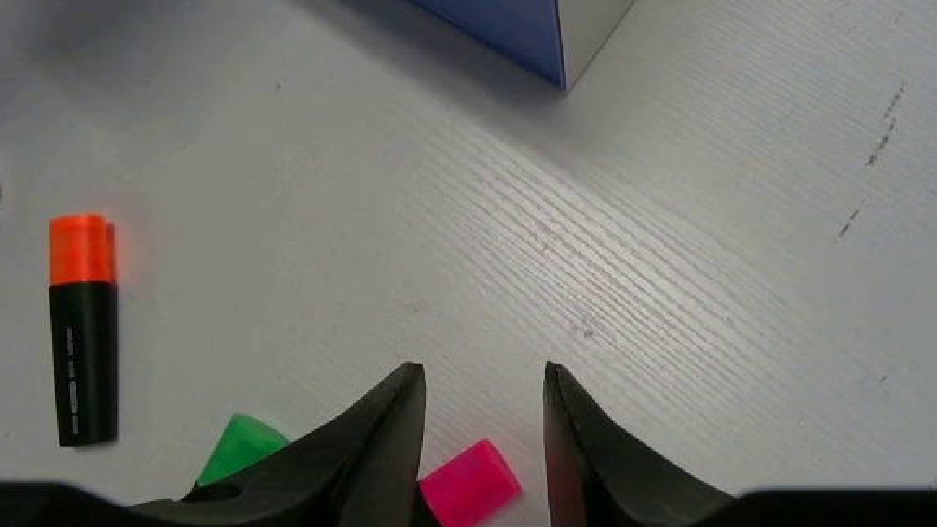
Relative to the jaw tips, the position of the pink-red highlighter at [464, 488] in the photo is lower.
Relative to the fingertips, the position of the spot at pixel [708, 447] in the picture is lower.
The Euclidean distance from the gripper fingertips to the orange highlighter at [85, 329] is 22.7 cm.
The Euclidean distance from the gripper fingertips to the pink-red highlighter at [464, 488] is 11.1 cm.
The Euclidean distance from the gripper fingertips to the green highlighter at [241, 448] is 15.9 cm.
